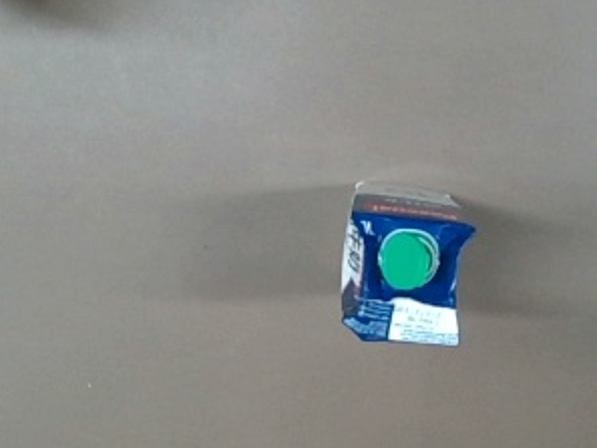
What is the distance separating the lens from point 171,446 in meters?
0.663

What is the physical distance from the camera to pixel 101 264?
64.6cm

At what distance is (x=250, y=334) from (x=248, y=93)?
0.641 ft

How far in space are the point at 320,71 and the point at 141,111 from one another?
0.145 m

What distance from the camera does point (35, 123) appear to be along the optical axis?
63.5 cm

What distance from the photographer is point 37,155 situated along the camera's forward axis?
63.8 cm

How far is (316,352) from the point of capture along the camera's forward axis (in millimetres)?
643

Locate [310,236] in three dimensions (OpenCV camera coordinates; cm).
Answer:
(1.1, 1.0, 63.1)

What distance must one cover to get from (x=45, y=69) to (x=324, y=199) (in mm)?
243

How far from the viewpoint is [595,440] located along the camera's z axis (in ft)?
2.080

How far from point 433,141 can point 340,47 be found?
0.103 m

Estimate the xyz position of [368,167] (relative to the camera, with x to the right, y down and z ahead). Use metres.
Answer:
(0.057, -0.045, 0.620)

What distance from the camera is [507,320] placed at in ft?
2.057

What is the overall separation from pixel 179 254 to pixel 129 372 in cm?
11.0

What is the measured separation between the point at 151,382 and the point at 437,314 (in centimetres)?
31.5

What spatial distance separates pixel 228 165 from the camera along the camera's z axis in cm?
62.8

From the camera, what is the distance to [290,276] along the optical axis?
0.636 metres

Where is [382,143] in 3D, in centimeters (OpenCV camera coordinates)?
(6.8, -6.3, 61.6)
